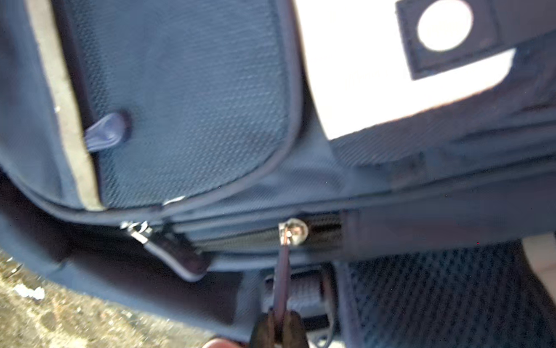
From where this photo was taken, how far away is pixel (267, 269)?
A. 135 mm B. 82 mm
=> A. 135 mm
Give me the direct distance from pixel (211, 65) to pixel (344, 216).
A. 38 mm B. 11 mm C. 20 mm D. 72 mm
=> D. 72 mm
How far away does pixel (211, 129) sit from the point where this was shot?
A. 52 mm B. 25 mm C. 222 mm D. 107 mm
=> D. 107 mm
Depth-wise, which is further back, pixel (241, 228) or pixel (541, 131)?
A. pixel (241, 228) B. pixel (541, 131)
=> A. pixel (241, 228)
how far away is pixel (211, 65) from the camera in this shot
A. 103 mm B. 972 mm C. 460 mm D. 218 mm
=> A. 103 mm
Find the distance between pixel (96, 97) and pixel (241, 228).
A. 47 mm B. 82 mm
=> B. 82 mm
